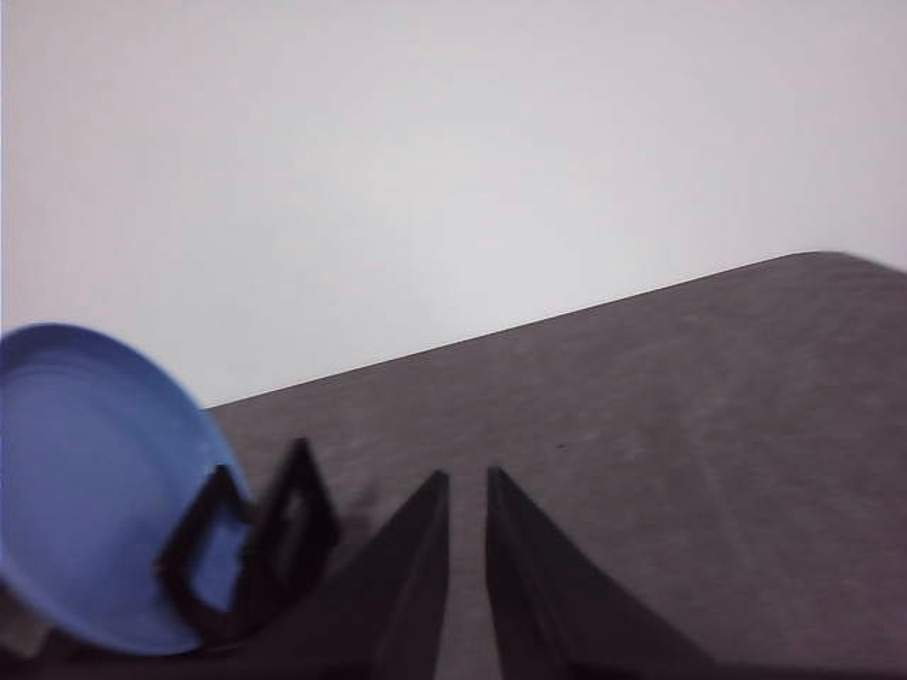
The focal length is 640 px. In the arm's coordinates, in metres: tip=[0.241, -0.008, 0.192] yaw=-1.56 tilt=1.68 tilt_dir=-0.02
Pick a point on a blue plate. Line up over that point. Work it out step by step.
Blue plate: at (85, 483)
Going straight down, the gripper lands: below the picture
Gap right in the picture ≈ -0.237 m
Gap up in the picture ≈ 0.218 m
Picture right, in the arm's axes = (cos(yaw), sin(yaw)) = (cos(-1.56), sin(-1.56)) = (0.011, -1.000)
Picture up, in the arm's axes = (-sin(yaw), cos(yaw)) = (1.000, 0.011)
Move = gap right · picture right + gap up · picture up = -0.237 · (0.011, -1.000) + 0.218 · (1.000, 0.011) = (0.215, 0.239) m
Goal = tip + move = (0.241, -0.008) + (0.215, 0.239) = (0.456, 0.231) m
Distance to move = √(0.215² + 0.239²) = 0.321 m
Lined up already (within 0.02 m)? 0.321 ≥ 0.02, so no
